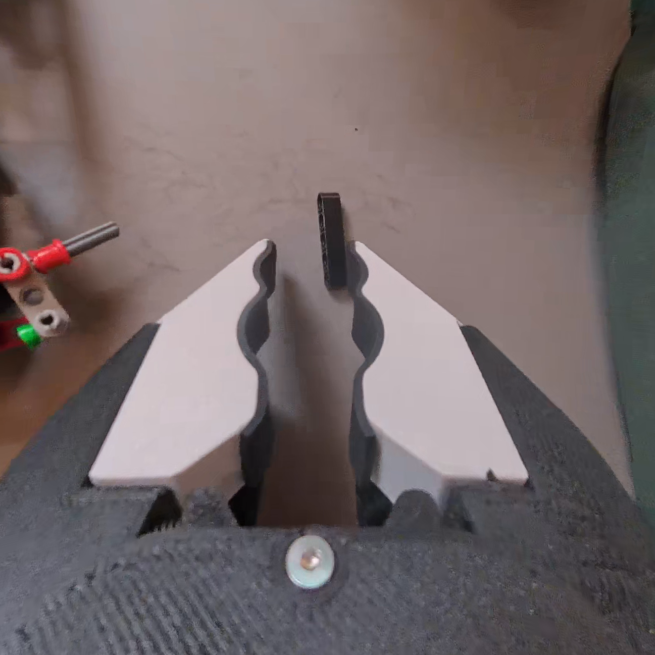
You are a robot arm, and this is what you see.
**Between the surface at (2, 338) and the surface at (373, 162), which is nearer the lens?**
surface at (2, 338)

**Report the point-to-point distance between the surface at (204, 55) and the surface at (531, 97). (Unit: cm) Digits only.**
16.0

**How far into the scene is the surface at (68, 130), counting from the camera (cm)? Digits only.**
13.5

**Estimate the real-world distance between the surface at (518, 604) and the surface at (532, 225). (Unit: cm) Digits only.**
18.7

